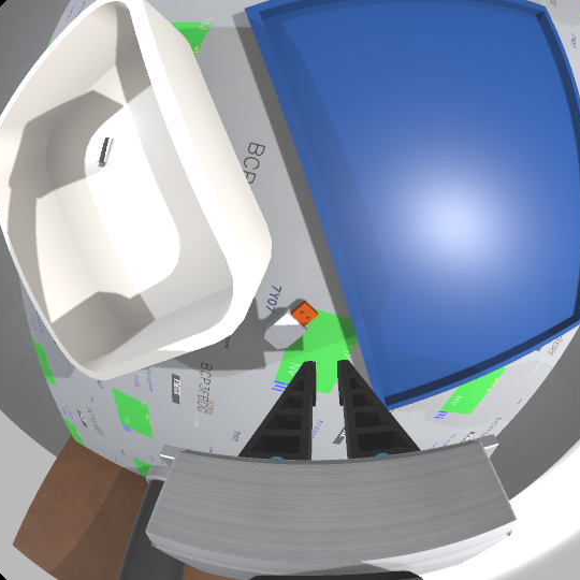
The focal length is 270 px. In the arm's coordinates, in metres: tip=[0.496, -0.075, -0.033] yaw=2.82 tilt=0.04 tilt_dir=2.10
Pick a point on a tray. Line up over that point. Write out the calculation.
Tray: pixel (439, 176)
Where the gripper would land: (324, 335)
Gap right in the picture ≈ 0.071 m
Gap up in the picture ≈ 0.101 m
Picture right, in the arm's axes = (cos(yaw), sin(yaw)) = (cos(2.82), sin(2.82)) = (-0.949, 0.316)
Picture up, in the arm's axes = (-sin(yaw), cos(yaw)) = (-0.316, -0.949)
Move = gap right × picture right + gap up × picture up = 0.071 × (-0.949, 0.316) + 0.101 × (-0.316, -0.949) = (-0.099, -0.073) m
New position = tip + move = (0.496, -0.075) + (-0.099, -0.073) = (0.397, -0.148) m
Distance to move = √((-0.099)² + (-0.073)²) = 0.123 m
Already lined up (within 0.02 m)? 0.123 ≥ 0.02, so no
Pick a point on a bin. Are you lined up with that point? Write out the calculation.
Bin: pixel (132, 206)
Where the gripper would land: (324, 335)
Gap right in the picture ≈ -0.117 m
Gap up in the picture ≈ 0.098 m
Picture right, in the arm's axes = (cos(yaw), sin(yaw)) = (cos(2.82), sin(2.82)) = (-0.949, 0.316)
Picture up, in the arm's axes = (-sin(yaw), cos(yaw)) = (-0.316, -0.949)
Move = gap right × picture right + gap up × picture up = -0.117 × (-0.949, 0.316) + 0.098 × (-0.316, -0.949) = (0.080, -0.130) m
New position = tip + move = (0.496, -0.075) + (0.080, -0.130) = (0.576, -0.205) m
Distance to move = √(0.080² + (-0.130)²) = 0.153 m
Lined up (within 0.02 m)? 0.153 ≥ 0.02, so no
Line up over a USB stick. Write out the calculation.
USB stick: pixel (290, 325)
Where the gripper would land: (324, 335)
Gap right in the picture ≈ -0.020 m
Gap up in the picture ≈ 0.013 m
Picture right, in the arm's axes = (cos(yaw), sin(yaw)) = (cos(2.82), sin(2.82)) = (-0.949, 0.316)
Picture up, in the arm's axes = (-sin(yaw), cos(yaw)) = (-0.316, -0.949)
Move = gap right × picture right + gap up × picture up = -0.020 × (-0.949, 0.316) + 0.013 × (-0.316, -0.949) = (0.015, -0.019) m
New position = tip + move = (0.496, -0.075) + (0.015, -0.019) = (0.511, -0.094) m
Distance to move = √(0.015² + (-0.019)²) = 0.024 m
Already lined up (within 0.02 m)? 0.024 ≥ 0.02, so no
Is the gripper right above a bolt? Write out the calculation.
Bolt: pixel (103, 153)
Where the gripper would land: (324, 335)
Gap right in the picture ≈ -0.134 m
Gap up in the picture ≈ 0.138 m
Picture right, in the arm's axes = (cos(yaw), sin(yaw)) = (cos(2.82), sin(2.82)) = (-0.949, 0.316)
Picture up, in the arm's axes = (-sin(yaw), cos(yaw)) = (-0.316, -0.949)
Move = gap right × picture right + gap up × picture up = -0.134 × (-0.949, 0.316) + 0.138 × (-0.316, -0.949) = (0.084, -0.173) m
New position = tip + move = (0.496, -0.075) + (0.084, -0.173) = (0.580, -0.248) m
Distance to move = √(0.084² + (-0.173)²) = 0.192 m
Lined up (within 0.02 m)? 0.192 ≥ 0.02, so no
